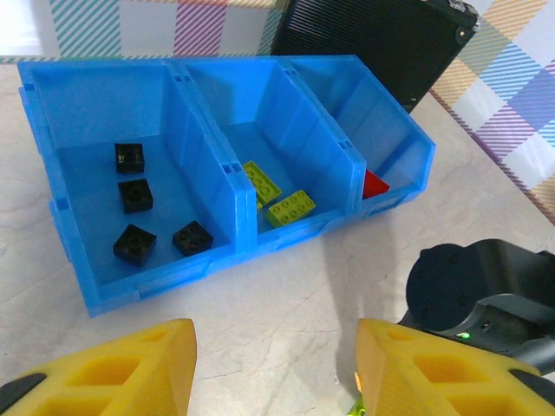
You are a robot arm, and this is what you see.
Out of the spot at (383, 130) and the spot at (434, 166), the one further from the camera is the spot at (434, 166).
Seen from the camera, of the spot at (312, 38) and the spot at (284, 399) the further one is the spot at (312, 38).
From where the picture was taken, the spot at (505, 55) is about 71.6 centimeters away.
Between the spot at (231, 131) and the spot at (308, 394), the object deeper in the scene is the spot at (231, 131).
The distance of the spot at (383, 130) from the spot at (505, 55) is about 42.7 centimeters.
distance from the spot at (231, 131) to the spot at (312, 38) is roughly 21.6 centimeters
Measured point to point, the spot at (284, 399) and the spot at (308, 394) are 2.7 centimeters apart.
